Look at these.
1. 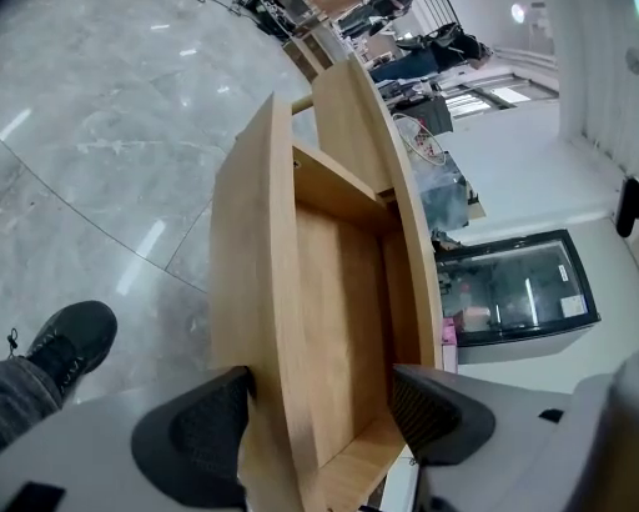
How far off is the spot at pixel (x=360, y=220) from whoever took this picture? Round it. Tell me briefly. About 22 cm.
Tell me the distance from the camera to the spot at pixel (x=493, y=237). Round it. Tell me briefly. Around 142 cm.
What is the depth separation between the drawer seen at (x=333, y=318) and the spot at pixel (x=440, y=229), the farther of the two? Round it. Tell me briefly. Looks like 136 cm.
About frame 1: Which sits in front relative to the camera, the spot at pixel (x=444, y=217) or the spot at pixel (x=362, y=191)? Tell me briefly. The spot at pixel (x=362, y=191).
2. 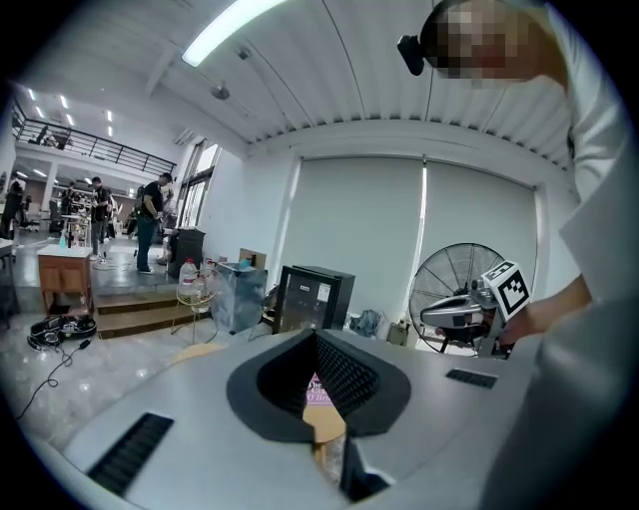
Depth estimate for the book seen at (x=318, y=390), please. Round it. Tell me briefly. 63 cm, roughly.
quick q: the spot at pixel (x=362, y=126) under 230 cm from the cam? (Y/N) Y
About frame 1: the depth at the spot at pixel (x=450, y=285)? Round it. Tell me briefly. Maybe 69 cm.
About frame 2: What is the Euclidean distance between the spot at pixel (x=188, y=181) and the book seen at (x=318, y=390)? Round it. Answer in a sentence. It's about 684 cm.
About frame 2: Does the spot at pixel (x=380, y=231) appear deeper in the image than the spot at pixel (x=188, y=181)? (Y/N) N
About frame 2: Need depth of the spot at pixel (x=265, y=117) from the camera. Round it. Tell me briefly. Close to 166 cm.
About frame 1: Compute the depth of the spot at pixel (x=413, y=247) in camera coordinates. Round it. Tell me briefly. Somewhere near 19 cm.
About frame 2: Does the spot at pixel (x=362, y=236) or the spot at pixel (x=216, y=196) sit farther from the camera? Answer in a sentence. I'd go with the spot at pixel (x=216, y=196).
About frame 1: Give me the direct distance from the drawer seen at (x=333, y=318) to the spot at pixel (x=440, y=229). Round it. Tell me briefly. Estimated: 179 cm.
